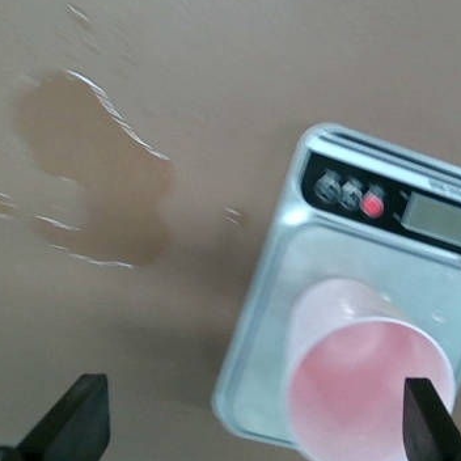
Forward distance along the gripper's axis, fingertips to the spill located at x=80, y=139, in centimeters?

14.5 centimeters along the approach axis.

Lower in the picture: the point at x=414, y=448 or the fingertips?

The point at x=414, y=448 is lower in the picture.

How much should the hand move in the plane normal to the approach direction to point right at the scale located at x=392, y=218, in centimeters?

The sideways and vertical offset from the gripper's axis to the scale located at x=392, y=218 is 7.3 centimeters right and 3.6 centimeters up.

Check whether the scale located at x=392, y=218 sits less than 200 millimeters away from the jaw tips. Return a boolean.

True

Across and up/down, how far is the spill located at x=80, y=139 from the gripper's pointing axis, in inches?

The sideways and vertical offset from the gripper's axis to the spill located at x=80, y=139 is 4.5 inches left and 3.3 inches up.

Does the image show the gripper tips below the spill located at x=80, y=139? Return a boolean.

True.

